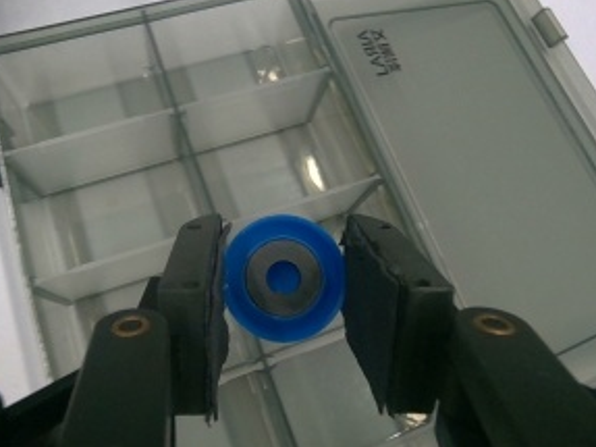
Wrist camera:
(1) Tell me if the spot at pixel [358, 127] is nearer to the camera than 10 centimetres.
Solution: Nope
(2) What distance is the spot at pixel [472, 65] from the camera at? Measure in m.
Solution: About 0.25 metres
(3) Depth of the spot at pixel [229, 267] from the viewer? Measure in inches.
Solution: About 3 inches
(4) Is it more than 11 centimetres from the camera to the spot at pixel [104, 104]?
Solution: Yep
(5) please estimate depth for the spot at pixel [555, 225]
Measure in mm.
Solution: About 230 millimetres
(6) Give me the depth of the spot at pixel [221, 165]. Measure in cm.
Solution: About 20 centimetres
